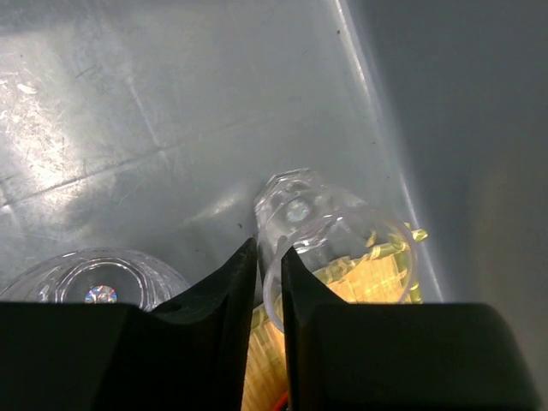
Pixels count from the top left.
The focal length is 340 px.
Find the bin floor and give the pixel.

(128,103)

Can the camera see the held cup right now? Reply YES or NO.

YES.

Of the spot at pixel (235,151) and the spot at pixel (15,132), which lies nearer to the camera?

spot at pixel (15,132)

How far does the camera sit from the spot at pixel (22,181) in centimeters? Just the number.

14.6

